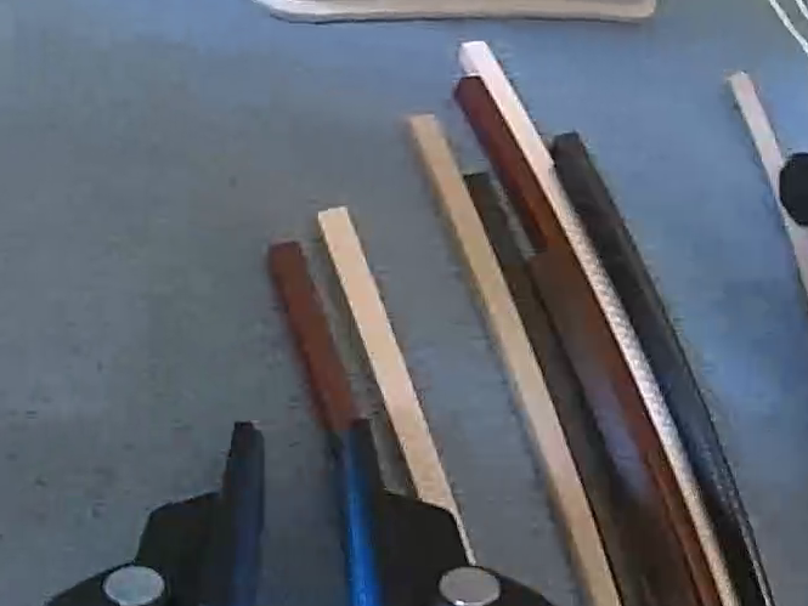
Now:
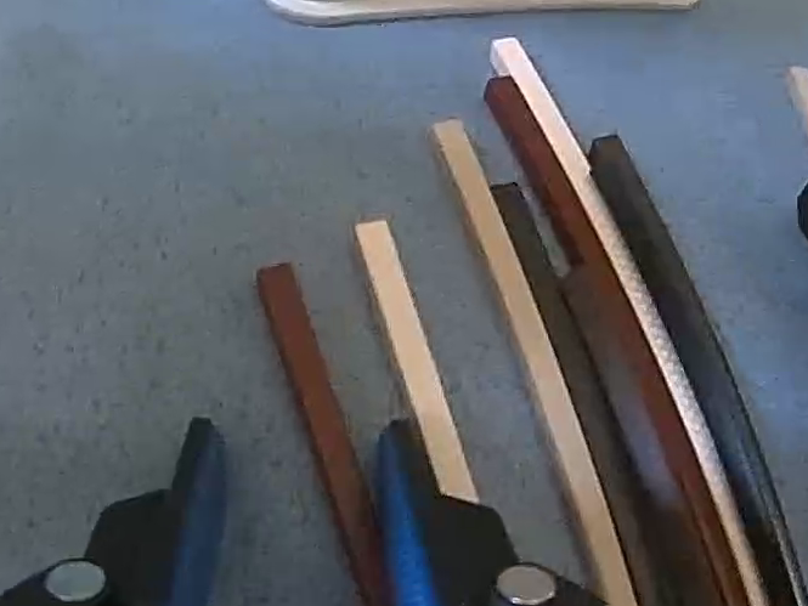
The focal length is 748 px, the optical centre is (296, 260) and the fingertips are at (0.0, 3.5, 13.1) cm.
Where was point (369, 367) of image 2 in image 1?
[347, 353]
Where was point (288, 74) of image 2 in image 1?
[272, 67]
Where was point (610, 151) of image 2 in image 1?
[570, 147]
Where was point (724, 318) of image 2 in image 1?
[676, 301]
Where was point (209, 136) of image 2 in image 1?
[200, 121]
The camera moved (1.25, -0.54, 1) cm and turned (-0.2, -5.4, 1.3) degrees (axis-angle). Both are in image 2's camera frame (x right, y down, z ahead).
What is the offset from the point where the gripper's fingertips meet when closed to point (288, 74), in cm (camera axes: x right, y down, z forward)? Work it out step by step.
Match in image 1: (272, 67)
Lens distortion: small
With the camera's turn undone = (272, 67) rotated by (0.2, 5.4, -1.3) degrees = (338, 64)
Disparity in x = 338 - 288 = 50 px
Pixels from centre = 338 - 296 = 42 px
Depth = (focal length * move right - pixels from centre * move ahead) / disparity = (748 * 1.25 - 42 * 1) / 50 = (935 - 42) / 50 = 893 / 50 = 17.9 cm
Right of the camera = (x - centre x) * depth / focal length = (288 - 296) * 17.9 / 748 = -0.2 cm
Down from the camera = (y - centre y) * depth / focal length = (74 - 260) * 17.9 / 748 = -4.5 cm
From the fingertips = (right, down, depth) - fingertips = (-0.2, -4.5, 17.9) - (0.0, 3.5, 13.1) = (-0.2, -8.0, 4.8) cm
Between the fingers? no
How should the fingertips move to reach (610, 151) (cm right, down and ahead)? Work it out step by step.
Match in image 1: (570, 147)
Lens distortion: too large to triangulate
Depth ~ 16.0 cm
Right of the camera ~ 7.2 cm
Down from the camera ~ -2.5 cm
From the fingertips = (right, down, depth) - fingertips = (7.2, -2.5, 16.0) - (0.0, 3.5, 13.1) = (7.2, -6.0, 2.9) cm
Between the fingers? no
